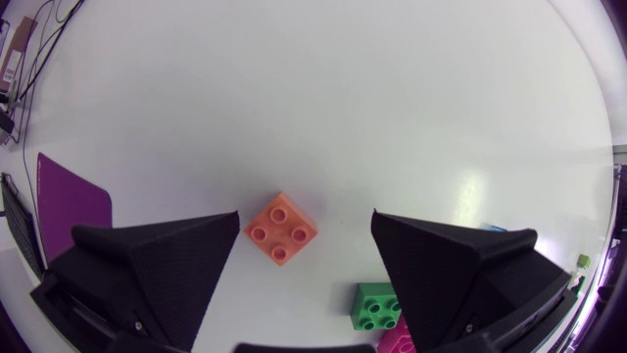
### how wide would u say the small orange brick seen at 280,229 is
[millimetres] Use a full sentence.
The physical width of the small orange brick seen at 280,229 comes out to 31 millimetres.

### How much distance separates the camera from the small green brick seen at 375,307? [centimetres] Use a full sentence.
Along the camera's viewing axis, the small green brick seen at 375,307 is 11.7 centimetres out.

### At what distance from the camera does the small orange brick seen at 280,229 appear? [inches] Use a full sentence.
Along the camera's viewing axis, the small orange brick seen at 280,229 is 4.7 inches out.

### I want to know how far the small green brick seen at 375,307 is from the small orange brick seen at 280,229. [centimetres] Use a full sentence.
A string stretched from the small green brick seen at 375,307 to the small orange brick seen at 280,229 would measure 8.3 centimetres.

